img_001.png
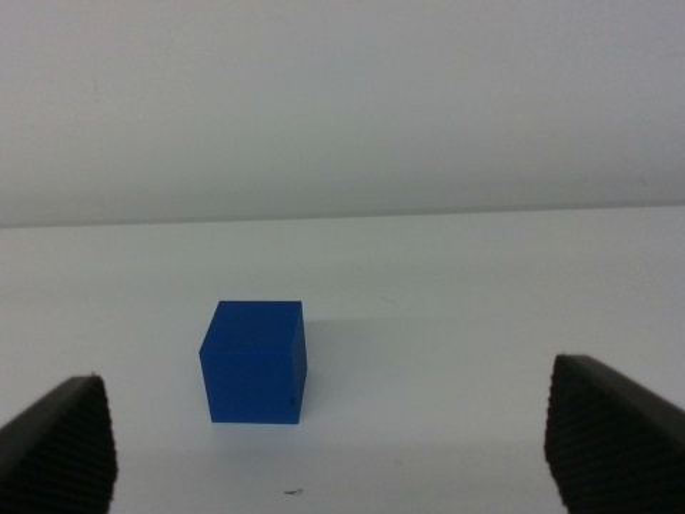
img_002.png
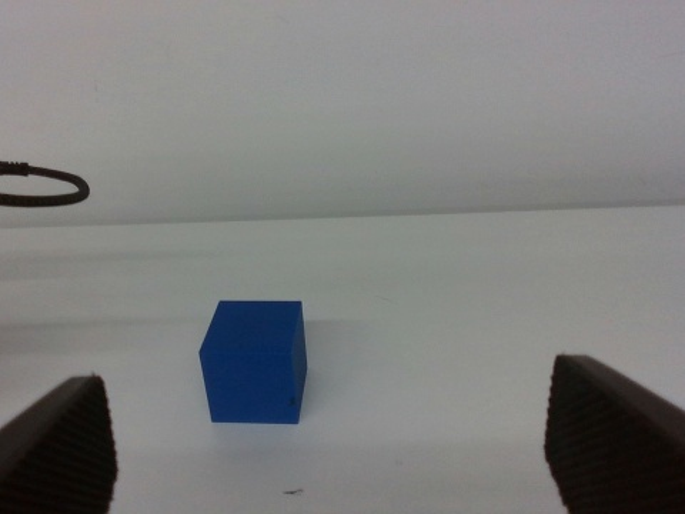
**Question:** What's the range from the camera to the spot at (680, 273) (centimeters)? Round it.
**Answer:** 50

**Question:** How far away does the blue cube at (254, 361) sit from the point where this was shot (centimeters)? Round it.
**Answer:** 34

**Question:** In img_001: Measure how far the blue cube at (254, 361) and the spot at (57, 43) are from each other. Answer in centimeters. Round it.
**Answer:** 40

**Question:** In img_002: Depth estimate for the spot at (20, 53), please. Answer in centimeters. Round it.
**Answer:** 57

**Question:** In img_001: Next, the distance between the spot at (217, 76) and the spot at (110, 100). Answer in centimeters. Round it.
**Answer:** 11

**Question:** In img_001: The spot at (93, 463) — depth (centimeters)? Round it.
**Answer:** 11

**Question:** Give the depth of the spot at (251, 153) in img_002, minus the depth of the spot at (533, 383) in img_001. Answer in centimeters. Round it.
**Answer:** 24

